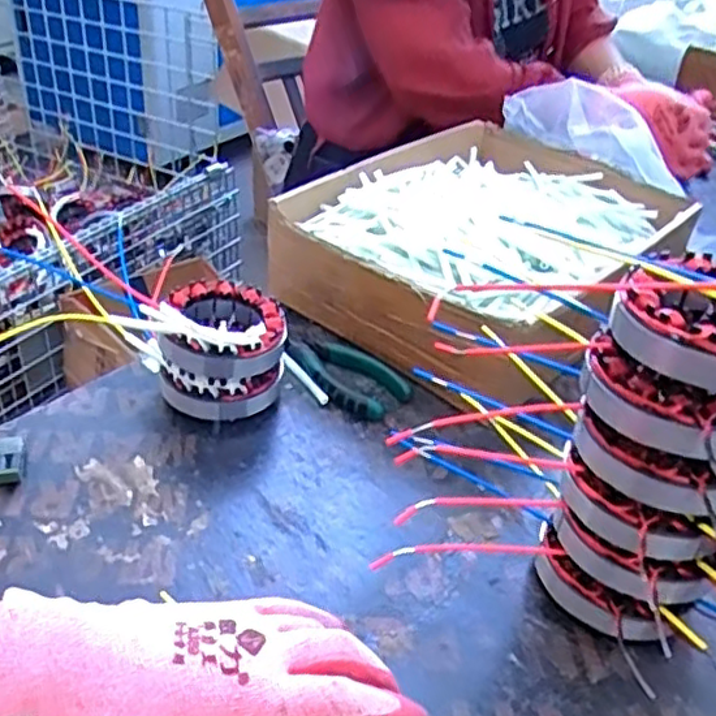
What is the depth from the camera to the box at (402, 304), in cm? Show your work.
Edge pixels: (269, 287), (699, 206)
Physical size across the line of sight ≈ 38.0 cm
Apparent size = √((699 - 269)² + (287 - 206)²) = 438 px
Focal length ≈ 770 px
Depth = focal length · physical size / apparent size = 770 · 38.0 / 438 = 66.8 cm
